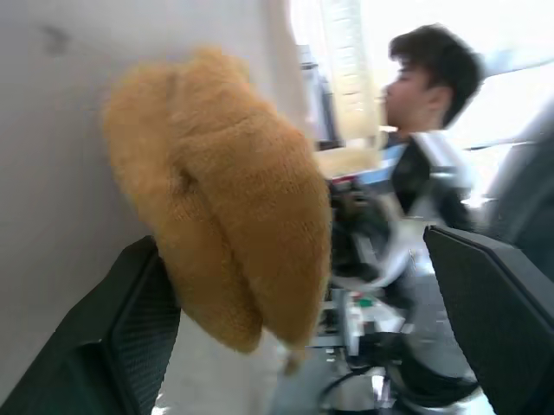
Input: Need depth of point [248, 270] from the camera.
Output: 7.6cm
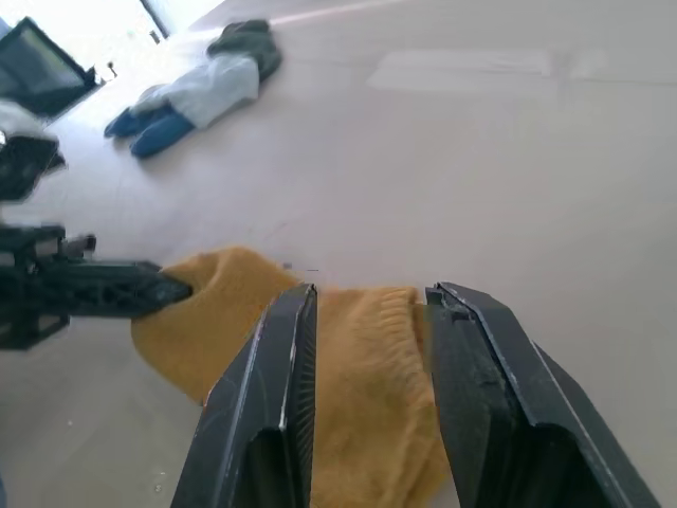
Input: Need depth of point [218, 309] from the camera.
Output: 20.6cm
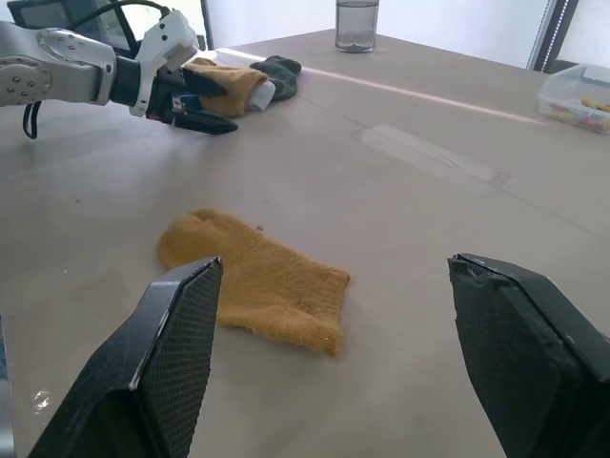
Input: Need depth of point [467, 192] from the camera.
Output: 34.3cm
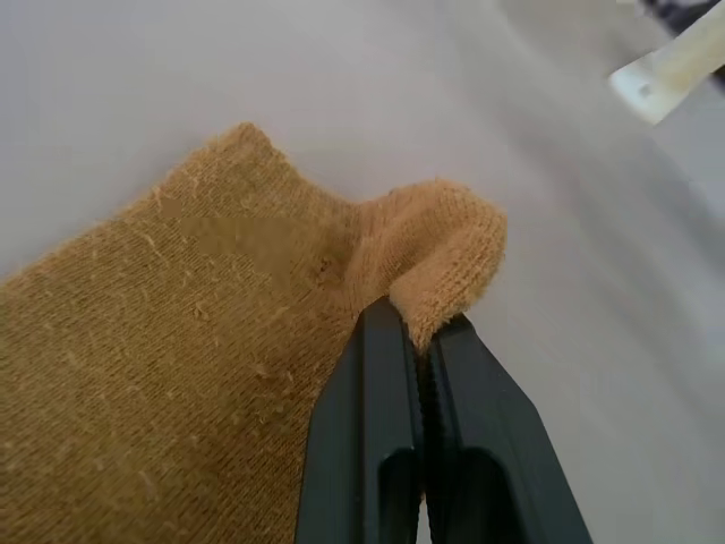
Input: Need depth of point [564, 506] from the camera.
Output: 5.4cm
